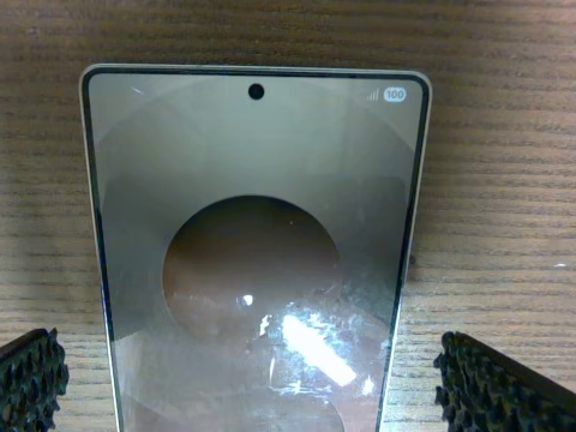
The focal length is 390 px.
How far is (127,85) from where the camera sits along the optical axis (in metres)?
0.082

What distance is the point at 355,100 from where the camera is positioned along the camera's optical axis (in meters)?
0.088

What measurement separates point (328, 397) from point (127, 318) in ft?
0.202

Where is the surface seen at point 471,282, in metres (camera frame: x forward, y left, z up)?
(0.116, -0.052, -0.019)

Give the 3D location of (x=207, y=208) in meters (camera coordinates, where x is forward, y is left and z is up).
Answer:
(0.092, 0.020, 0.002)

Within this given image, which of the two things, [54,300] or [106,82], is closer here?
[106,82]

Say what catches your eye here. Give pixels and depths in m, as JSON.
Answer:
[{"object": "phone", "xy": [256, 240], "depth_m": 0.097}]

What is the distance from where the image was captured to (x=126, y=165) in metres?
0.087

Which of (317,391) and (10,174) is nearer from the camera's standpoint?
(10,174)

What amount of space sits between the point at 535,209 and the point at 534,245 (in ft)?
0.035

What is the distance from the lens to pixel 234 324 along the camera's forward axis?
104 mm

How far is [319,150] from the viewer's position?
0.091 m

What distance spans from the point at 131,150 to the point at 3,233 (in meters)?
0.046

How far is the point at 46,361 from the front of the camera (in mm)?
83

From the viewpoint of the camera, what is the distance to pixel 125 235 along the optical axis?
0.302ft

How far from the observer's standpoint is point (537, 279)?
11.8 centimetres

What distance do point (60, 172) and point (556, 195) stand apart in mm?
131
